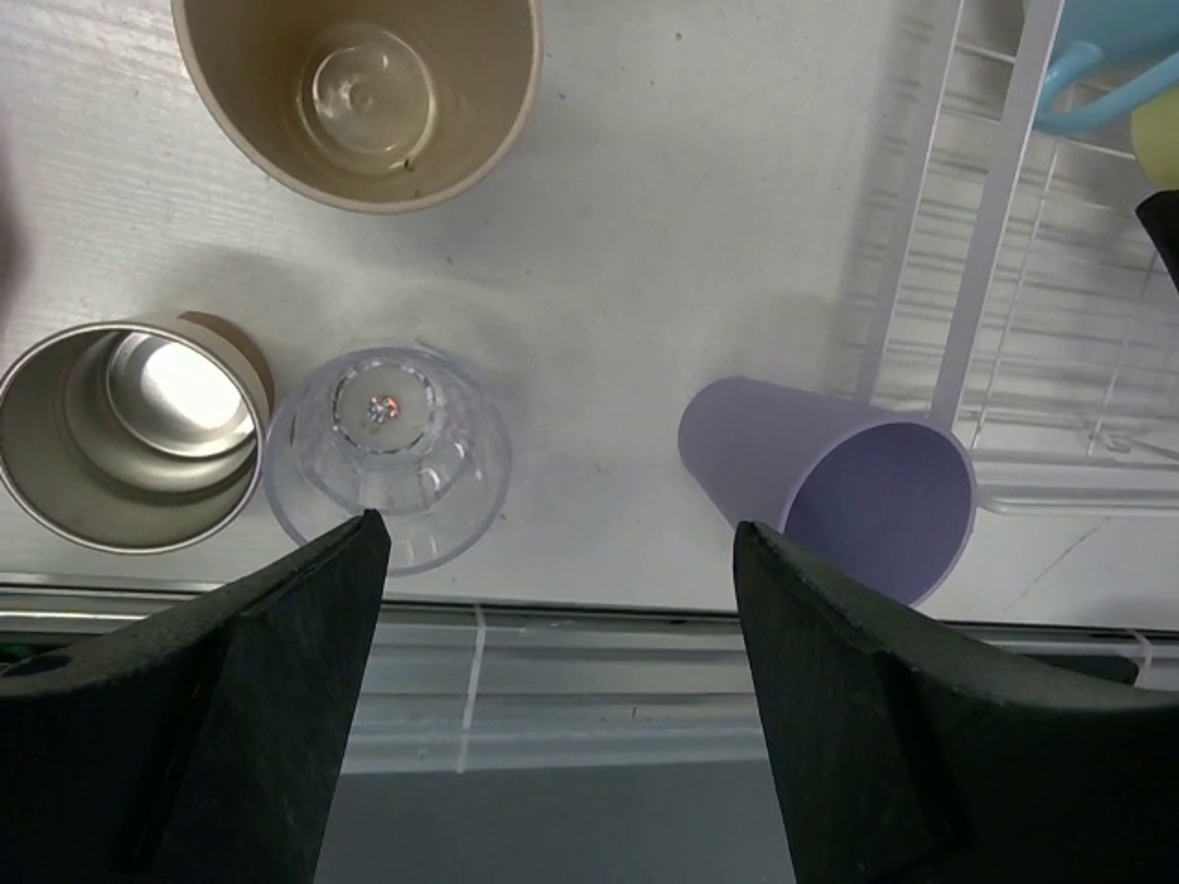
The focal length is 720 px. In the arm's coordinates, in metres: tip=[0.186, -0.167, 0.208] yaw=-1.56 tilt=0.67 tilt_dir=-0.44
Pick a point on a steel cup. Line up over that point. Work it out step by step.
Steel cup: pixel (131, 433)
Going straight down, the gripper lands at: (434, 365)
Offset right in the picture ≈ -0.127 m
Offset up in the picture ≈ -0.024 m
Picture right, in the arm's axes = (cos(yaw), sin(yaw)) = (cos(-1.56), sin(-1.56)) = (0.011, -1.000)
Picture up, in the arm's axes = (-sin(yaw), cos(yaw)) = (1.000, 0.011)
Move = offset right * picture right + offset up * picture up = -0.127 * (0.011, -1.000) + (-0.024) * (1.000, 0.011) = (-0.025, 0.127) m
New position = tip + move = (0.186, -0.167) + (-0.025, 0.127) = (0.161, -0.040) m
Distance to move = sqrt((-0.025)^2 + 0.127^2) = 0.129 m
Lined up before moving (within 0.02 m)? 0.129 >= 0.02, so no
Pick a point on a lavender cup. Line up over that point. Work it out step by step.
Lavender cup: pixel (839, 488)
Going straight down, the gripper lands at: (434, 365)
Offset right in the picture ≈ 0.174 m
Offset up in the picture ≈ -0.053 m
Picture right, in the arm's axes = (cos(yaw), sin(yaw)) = (cos(-1.56), sin(-1.56)) = (0.011, -1.000)
Picture up, in the arm's axes = (-sin(yaw), cos(yaw)) = (1.000, 0.011)
Move = offset right * picture right + offset up * picture up = 0.174 * (0.011, -1.000) + (-0.053) * (1.000, 0.011) = (-0.051, -0.175) m
New position = tip + move = (0.186, -0.167) + (-0.051, -0.175) = (0.135, -0.342) m
Distance to move = sqrt((-0.051)^2 + (-0.175)^2) = 0.182 m
Lined up before moving (within 0.02 m)? 0.182 >= 0.02, so no
